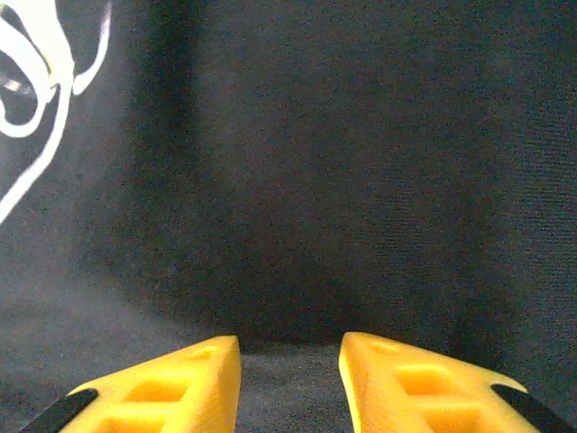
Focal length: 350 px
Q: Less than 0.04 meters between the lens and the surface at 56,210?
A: No
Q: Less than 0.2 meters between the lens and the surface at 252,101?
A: Yes
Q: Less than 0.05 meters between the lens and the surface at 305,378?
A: No
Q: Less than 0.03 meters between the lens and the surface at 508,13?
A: No
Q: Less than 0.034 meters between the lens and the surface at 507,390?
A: No
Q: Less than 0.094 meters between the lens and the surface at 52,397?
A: No
